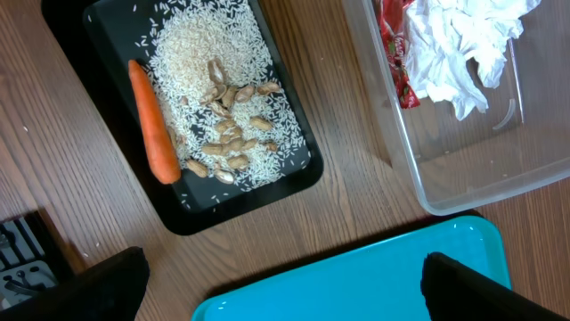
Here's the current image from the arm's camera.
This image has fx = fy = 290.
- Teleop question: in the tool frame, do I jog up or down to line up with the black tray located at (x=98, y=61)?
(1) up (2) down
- (1)
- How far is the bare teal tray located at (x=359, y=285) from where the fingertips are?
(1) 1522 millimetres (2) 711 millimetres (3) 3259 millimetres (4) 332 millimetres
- (4)
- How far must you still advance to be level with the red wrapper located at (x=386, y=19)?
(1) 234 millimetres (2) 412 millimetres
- (1)
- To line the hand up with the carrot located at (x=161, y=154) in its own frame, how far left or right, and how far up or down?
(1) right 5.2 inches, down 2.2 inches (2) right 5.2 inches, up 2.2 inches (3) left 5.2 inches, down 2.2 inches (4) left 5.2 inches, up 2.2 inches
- (3)
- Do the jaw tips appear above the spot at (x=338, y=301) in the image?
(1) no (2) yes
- (2)
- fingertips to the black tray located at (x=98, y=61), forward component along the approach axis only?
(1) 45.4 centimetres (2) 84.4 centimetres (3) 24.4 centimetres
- (3)
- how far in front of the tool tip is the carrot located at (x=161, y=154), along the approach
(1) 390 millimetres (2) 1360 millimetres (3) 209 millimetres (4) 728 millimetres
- (3)
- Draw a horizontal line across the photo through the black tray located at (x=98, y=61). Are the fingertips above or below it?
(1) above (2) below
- (2)
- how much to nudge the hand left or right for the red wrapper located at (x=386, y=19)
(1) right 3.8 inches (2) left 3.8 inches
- (1)
